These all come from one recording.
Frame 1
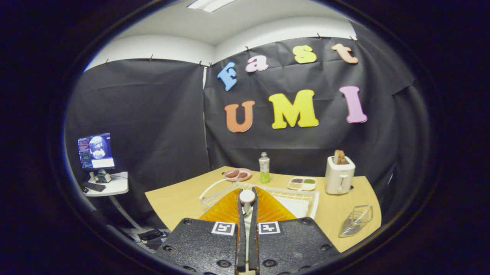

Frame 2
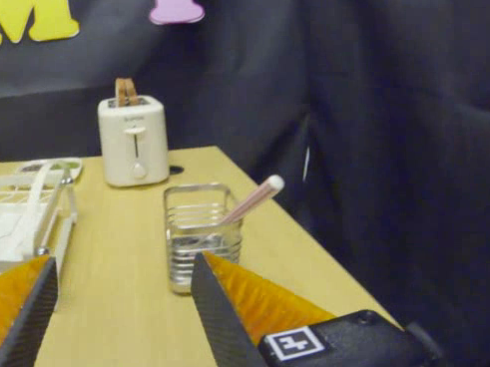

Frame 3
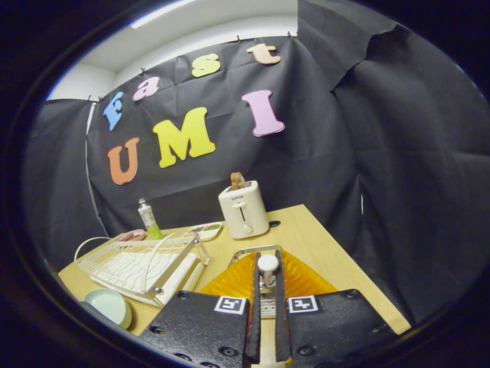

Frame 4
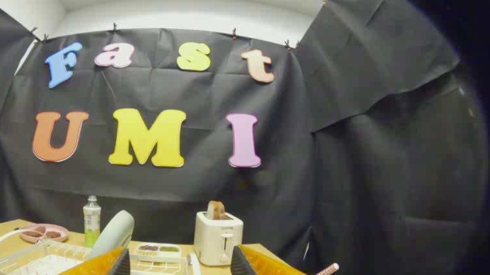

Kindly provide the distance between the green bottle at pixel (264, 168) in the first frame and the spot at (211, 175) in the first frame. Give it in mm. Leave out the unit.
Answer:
401
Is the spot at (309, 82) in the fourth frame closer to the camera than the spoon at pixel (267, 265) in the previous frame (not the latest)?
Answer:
no
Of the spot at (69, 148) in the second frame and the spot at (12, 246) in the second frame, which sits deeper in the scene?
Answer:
spot at (69, 148) in the second frame
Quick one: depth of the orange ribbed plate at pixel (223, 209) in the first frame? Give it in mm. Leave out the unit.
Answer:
88
